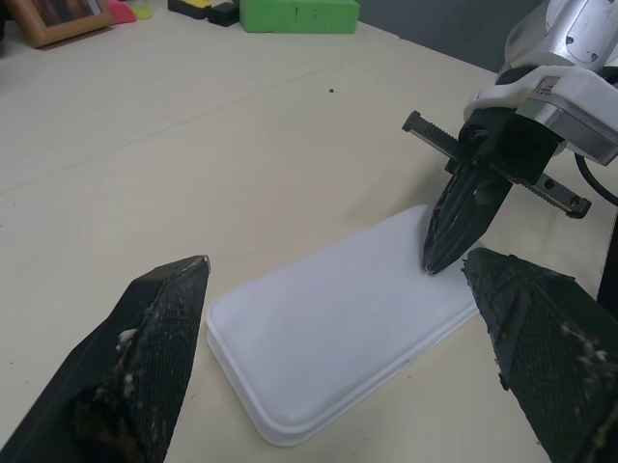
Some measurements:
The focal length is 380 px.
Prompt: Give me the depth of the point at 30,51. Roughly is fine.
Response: Its depth is about 46 centimeters.

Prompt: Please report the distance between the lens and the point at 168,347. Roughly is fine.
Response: Roughly 7 centimeters from the viewpoint.

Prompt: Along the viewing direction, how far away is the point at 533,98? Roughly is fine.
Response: Roughly 18 centimeters.

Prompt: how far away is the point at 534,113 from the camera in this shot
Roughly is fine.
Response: 18 centimeters or so.

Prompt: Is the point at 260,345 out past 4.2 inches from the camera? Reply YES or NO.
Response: YES

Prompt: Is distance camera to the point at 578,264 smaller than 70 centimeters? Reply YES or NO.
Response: YES

